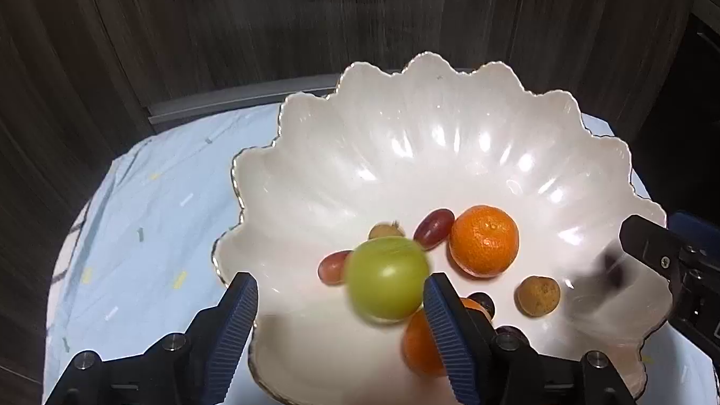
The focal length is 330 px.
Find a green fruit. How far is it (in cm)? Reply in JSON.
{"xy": [386, 271], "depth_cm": 16.2}
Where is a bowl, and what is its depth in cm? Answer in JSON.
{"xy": [422, 139], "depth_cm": 26.1}
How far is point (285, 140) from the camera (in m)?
0.22
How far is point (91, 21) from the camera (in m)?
0.32
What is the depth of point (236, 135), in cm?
30.6
